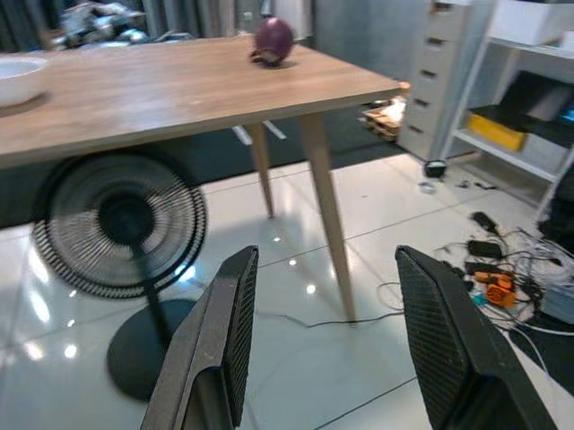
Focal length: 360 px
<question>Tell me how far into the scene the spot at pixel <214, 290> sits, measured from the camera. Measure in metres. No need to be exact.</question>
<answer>0.08 m</answer>
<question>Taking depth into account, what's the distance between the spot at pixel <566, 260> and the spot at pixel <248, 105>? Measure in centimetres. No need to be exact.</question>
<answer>127 cm</answer>
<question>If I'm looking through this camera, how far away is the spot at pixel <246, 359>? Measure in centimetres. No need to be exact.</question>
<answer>8 cm</answer>
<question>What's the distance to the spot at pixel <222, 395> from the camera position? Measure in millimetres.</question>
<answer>65 mm</answer>
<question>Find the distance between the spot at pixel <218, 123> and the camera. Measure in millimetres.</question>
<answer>565 mm</answer>
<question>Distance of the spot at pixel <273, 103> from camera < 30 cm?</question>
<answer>No</answer>
